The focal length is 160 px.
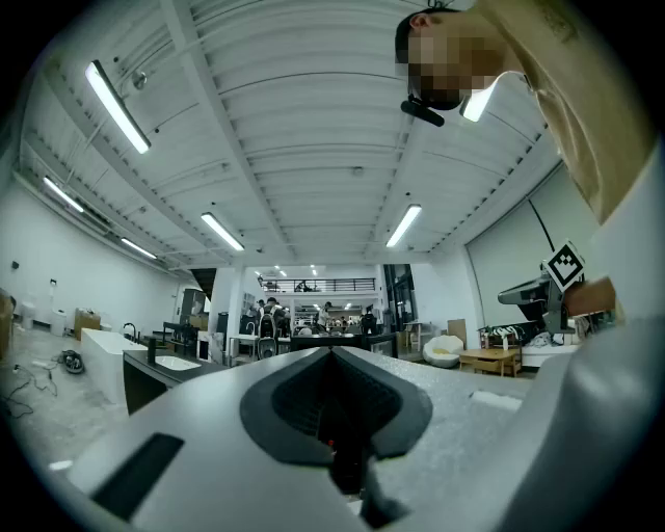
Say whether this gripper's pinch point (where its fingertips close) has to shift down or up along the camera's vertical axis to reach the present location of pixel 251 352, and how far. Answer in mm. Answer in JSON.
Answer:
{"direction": "down", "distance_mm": 1766}

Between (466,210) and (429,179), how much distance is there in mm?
1397

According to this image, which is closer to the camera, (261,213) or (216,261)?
(261,213)

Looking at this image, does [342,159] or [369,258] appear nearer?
[342,159]

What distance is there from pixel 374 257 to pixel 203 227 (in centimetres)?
386.7

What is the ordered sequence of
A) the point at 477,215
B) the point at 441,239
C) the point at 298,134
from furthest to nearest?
1. the point at 441,239
2. the point at 477,215
3. the point at 298,134

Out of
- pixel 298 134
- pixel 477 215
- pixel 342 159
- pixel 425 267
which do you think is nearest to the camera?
pixel 298 134

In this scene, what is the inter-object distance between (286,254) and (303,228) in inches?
42.93

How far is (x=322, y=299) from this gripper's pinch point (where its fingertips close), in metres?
4.555

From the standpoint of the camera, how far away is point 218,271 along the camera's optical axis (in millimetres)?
3634

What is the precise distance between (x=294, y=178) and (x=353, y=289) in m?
3.584

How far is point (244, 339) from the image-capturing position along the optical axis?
9.038ft

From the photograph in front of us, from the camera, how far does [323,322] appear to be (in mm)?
4456

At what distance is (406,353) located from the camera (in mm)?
3610

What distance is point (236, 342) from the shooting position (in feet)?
9.388

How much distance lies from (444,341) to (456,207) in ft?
9.487

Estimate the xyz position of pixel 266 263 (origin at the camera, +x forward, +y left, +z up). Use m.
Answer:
(3.758, 1.697, 0.086)

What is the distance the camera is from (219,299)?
11.129ft

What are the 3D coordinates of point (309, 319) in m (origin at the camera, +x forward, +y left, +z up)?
(4.550, 0.751, -1.587)

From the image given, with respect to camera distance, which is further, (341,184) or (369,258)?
(369,258)

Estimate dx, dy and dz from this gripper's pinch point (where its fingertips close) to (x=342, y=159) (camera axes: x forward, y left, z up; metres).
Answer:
(1.499, -0.087, 1.298)

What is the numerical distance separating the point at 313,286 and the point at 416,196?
3.494 metres

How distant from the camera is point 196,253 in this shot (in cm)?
319.6

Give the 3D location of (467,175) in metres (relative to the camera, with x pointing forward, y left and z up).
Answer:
(1.693, -1.949, 1.350)

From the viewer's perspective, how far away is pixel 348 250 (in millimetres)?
3721

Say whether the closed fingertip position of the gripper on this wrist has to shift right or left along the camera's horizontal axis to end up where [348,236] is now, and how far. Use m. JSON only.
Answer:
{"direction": "right", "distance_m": 0.286}

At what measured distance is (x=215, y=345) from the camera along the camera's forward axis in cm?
255.0
